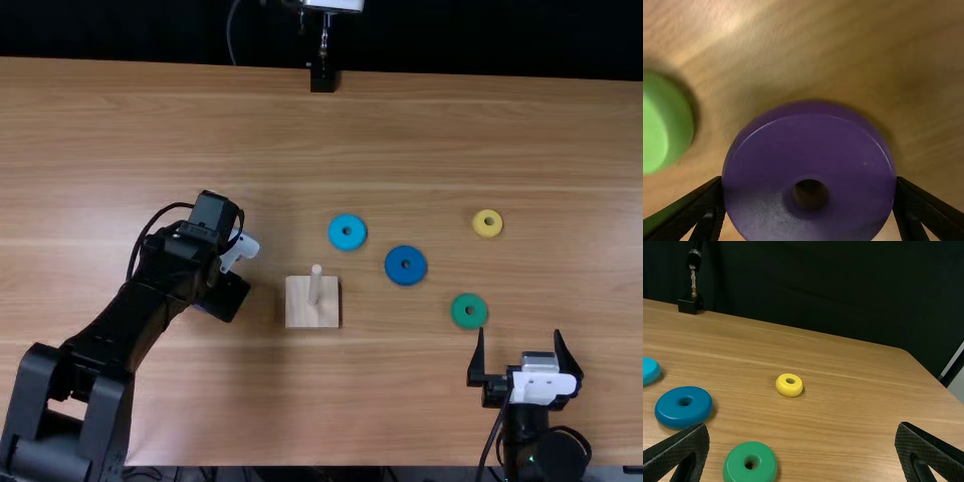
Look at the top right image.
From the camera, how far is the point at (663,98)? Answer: 0.086 m.
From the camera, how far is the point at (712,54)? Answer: 0.092 m.
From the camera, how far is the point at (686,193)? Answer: 0.123 m.
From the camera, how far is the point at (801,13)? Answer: 0.083 m.
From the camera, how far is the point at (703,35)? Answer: 0.089 m.
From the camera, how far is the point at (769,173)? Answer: 0.079 m.
